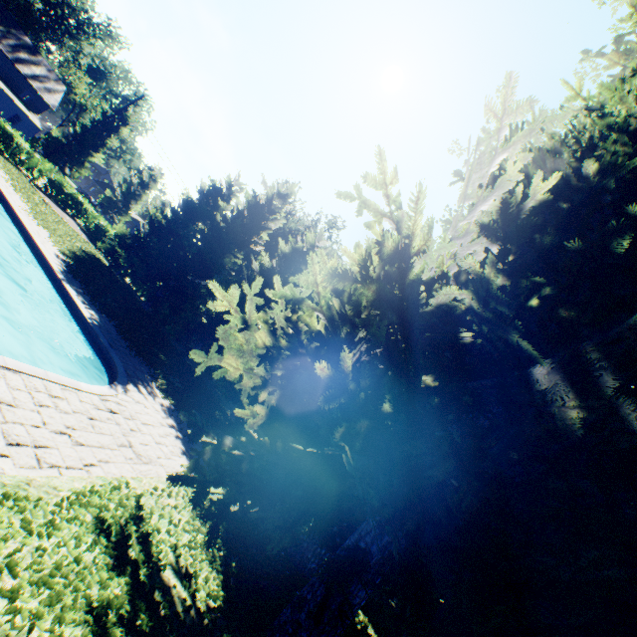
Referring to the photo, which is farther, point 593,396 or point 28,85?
point 28,85

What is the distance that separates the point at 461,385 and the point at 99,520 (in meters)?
5.41

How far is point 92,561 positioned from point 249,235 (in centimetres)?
2142

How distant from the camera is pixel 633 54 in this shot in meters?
8.88

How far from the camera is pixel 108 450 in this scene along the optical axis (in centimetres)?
615

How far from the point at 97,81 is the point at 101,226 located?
3097 inches

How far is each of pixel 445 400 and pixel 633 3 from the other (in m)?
13.3

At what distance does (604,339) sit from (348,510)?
5.09 meters

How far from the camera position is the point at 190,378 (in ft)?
54.2

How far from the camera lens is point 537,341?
4.38m

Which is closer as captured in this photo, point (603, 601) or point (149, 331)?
point (603, 601)

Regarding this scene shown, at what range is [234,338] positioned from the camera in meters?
6.11

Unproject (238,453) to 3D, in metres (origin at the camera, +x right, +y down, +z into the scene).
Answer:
(-1.40, 2.36, 5.58)

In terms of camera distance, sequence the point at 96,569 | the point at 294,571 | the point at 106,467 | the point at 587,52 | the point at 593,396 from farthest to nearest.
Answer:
the point at 587,52 > the point at 294,571 > the point at 106,467 > the point at 96,569 > the point at 593,396

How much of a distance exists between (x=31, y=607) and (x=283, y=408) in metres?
4.06

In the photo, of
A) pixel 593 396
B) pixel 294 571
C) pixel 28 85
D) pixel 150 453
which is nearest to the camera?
pixel 593 396

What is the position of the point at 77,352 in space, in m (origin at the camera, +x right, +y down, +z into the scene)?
(-7.89, 1.12, 10.41)

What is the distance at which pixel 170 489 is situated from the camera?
6906 millimetres

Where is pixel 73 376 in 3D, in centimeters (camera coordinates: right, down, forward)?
(-773, 183, 1003)

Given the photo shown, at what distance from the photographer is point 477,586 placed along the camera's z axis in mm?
2975

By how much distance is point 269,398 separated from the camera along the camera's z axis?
6.46 metres

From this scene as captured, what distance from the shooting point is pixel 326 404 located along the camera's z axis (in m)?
3.78

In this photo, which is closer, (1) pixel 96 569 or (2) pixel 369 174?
(1) pixel 96 569
